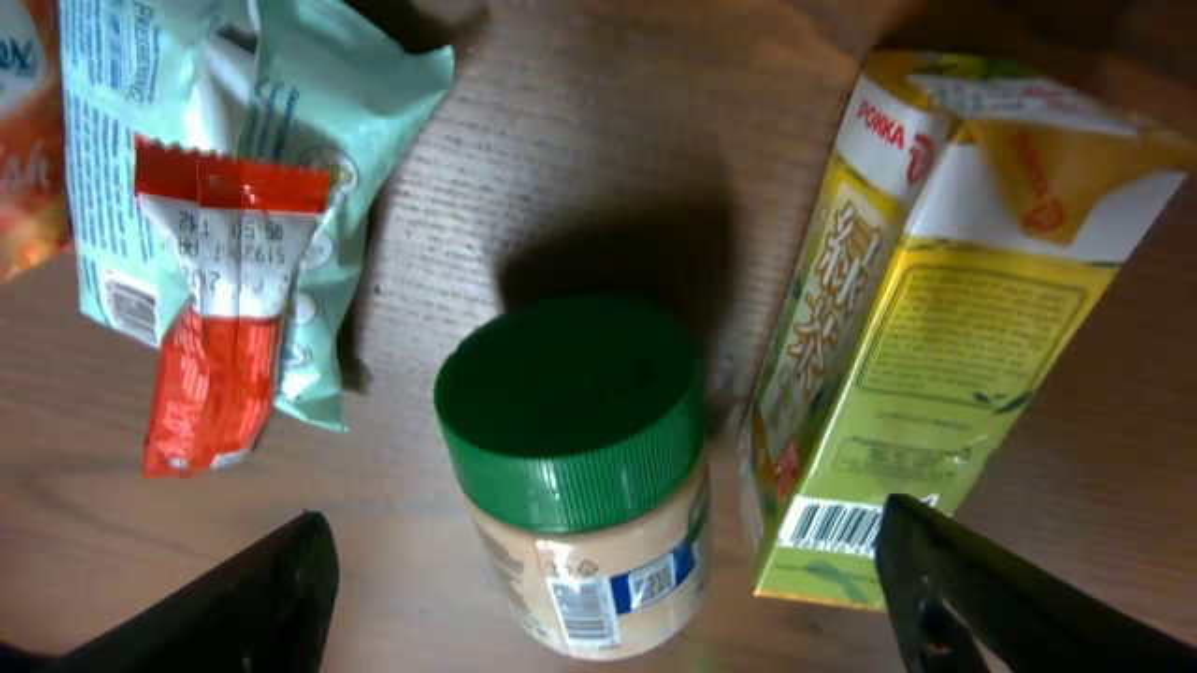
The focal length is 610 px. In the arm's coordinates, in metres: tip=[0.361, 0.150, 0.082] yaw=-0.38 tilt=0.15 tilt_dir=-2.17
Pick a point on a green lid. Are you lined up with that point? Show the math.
Green lid: pixel (567, 395)
Where the gripper would land: (604, 311)
Gap right in the image ≈ -0.008 m
Gap up in the image ≈ -0.006 m
Image right, in the arm's axes = (cos(yaw), sin(yaw)) = (cos(-0.38), sin(-0.38)) = (0.929, -0.371)
Image up, in the arm's axes = (-sin(yaw), cos(yaw)) = (0.371, 0.929)
Move = gap right × image right + gap up × image up = -0.008 × (0.929, -0.371) + (-0.006) × (0.371, 0.929) = (-0.010, -0.003) m
Goal = tip + move = (0.361, 0.150) + (-0.010, -0.003) = (0.351, 0.147) m
Distance to move = √((-0.010)² + (-0.003)²) = 0.010 m
Lined up (within 0.02 m)? 0.010 < 0.02, so yes
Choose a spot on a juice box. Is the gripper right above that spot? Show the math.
Juice box: pixel (995, 193)
Where the gripper would land: (604, 311)
Gap right in the image ≈ 0.064 m
Gap up in the image ≈ 0.046 m
Image right, in the arm's axes = (cos(yaw), sin(yaw)) = (cos(-0.38), sin(-0.38)) = (0.929, -0.371)
Image up, in the arm's axes = (-sin(yaw), cos(yaw)) = (0.371, 0.929)
Move = gap right × image right + gap up × image up = 0.064 × (0.929, -0.371) + 0.046 × (0.371, 0.929) = (0.077, 0.019) m
Goal = tip + move = (0.361, 0.150) + (0.077, 0.019) = (0.438, 0.169) m
Distance to move = √(0.077² + 0.019²) = 0.079 m
Lined up (within 0.02 m)? 0.079 ≥ 0.02, so no
